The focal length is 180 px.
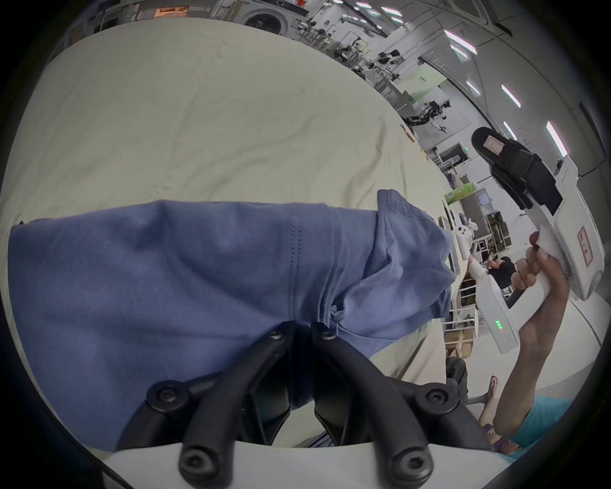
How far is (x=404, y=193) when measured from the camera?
0.296 metres

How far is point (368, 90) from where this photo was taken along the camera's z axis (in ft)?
1.939

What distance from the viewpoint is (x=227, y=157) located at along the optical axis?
12.1 centimetres

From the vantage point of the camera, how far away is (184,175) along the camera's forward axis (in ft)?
0.327

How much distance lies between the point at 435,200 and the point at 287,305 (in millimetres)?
570

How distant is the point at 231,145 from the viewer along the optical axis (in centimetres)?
12.6

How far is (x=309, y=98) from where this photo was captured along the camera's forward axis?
224mm

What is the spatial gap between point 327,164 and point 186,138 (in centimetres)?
14.3

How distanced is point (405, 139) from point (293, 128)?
57.3 centimetres

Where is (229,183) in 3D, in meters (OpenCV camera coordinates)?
(-0.055, -0.044, 0.118)

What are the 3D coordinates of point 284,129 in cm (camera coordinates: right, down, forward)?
(-2.3, -12.2, 16.6)

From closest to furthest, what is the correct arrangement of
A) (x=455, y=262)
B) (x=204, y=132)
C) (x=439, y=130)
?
(x=204, y=132) → (x=455, y=262) → (x=439, y=130)

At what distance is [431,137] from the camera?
3364 millimetres

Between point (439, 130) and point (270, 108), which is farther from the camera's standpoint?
point (439, 130)

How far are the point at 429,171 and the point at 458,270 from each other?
43.2 centimetres

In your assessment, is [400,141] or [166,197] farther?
[400,141]

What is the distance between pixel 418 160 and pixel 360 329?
0.653 m

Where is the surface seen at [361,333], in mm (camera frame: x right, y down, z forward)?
(41, 65, 119)

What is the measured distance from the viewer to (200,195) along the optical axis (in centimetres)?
10.4

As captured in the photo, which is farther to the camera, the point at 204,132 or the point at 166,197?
the point at 204,132

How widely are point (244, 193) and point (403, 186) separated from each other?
1.005 feet

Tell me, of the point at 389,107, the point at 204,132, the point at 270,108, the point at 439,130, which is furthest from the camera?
the point at 439,130

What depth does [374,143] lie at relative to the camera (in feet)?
0.962
